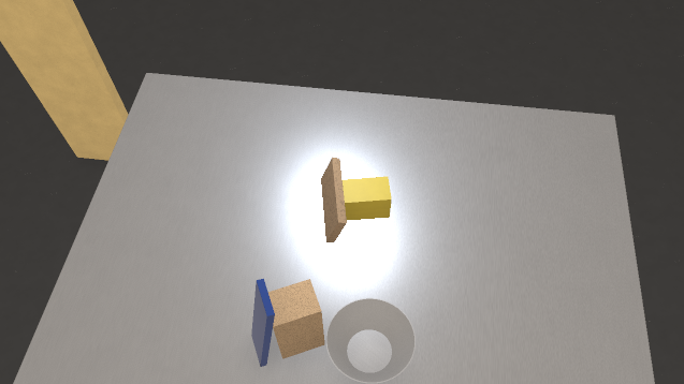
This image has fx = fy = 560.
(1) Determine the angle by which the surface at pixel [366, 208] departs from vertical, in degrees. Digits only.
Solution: 0
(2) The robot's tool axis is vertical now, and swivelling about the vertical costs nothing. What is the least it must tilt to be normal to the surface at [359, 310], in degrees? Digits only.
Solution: 62
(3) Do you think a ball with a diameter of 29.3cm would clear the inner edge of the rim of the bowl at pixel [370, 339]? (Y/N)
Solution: N.
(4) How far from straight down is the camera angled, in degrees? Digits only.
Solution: 35
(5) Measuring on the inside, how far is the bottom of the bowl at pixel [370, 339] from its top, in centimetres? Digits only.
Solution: 6.2
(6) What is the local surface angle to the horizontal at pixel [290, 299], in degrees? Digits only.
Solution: 0
